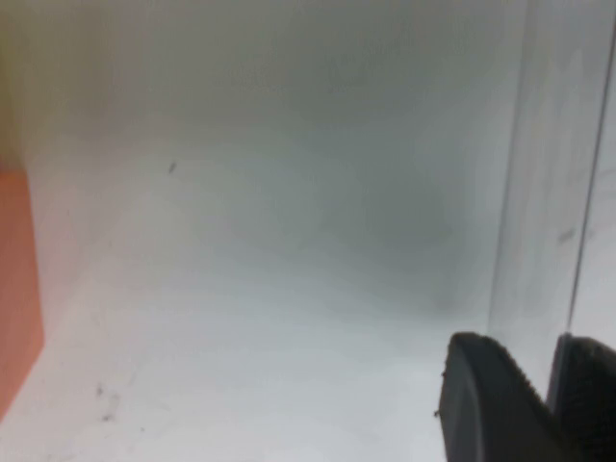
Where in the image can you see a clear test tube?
(544, 192)

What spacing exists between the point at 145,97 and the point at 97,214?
2.9 cm

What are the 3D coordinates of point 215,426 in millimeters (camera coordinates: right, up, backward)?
(-24, -47, -146)

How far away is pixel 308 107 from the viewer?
13.8cm

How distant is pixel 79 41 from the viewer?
0.129 metres

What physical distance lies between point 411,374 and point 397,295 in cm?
2.1

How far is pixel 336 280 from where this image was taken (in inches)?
5.65

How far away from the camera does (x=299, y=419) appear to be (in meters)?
0.148

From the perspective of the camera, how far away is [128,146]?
0.438 ft

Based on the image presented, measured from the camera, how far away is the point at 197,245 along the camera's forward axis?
0.455 ft

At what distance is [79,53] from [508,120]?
99mm

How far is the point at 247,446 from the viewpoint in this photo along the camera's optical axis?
0.148 m

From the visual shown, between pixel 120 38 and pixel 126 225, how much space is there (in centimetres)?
4.1

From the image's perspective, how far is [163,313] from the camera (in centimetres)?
14.0

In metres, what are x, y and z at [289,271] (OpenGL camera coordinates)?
(-0.005, -0.009, -0.142)
